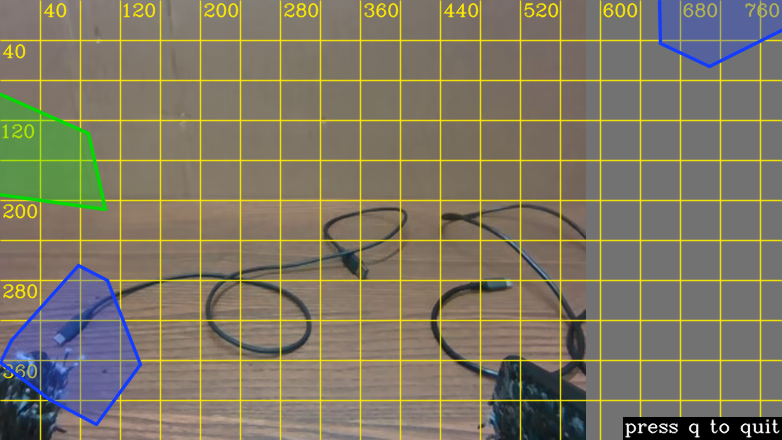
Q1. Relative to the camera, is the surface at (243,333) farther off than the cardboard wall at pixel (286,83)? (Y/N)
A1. N.

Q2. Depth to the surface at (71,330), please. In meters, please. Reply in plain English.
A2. I'd estimate 0.378 metres.

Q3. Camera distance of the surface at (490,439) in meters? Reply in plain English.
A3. Close to 0.287 metres.

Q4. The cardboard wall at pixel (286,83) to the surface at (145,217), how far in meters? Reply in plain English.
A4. It's about 0.259 metres.

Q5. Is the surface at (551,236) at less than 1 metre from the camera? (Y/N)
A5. Y.

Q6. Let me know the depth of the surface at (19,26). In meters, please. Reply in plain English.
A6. The depth is 0.556 metres.

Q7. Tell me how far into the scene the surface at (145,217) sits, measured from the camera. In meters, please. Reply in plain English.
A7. Around 0.588 metres.

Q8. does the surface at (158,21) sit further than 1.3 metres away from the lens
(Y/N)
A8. N.

